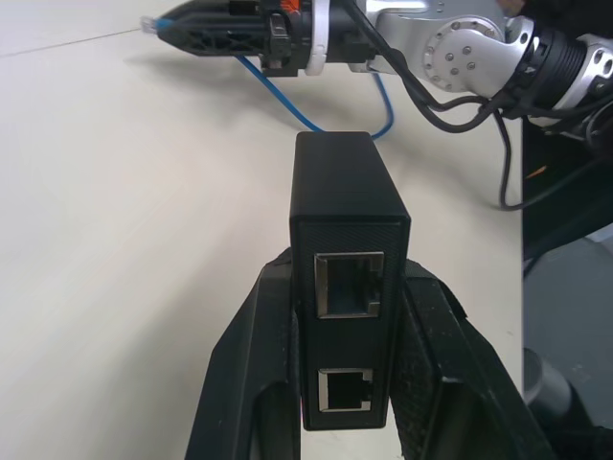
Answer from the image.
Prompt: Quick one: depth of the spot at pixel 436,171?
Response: Depth: 33.8 centimeters.

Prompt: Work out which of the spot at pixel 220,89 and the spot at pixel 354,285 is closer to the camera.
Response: The spot at pixel 354,285 is closer.

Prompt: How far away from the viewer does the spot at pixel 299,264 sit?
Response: The depth is 6.9 centimeters.

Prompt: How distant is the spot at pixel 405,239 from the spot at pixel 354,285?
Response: Approximately 1.2 centimeters.

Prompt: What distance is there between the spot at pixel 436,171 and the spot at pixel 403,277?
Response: approx 29.2 centimeters

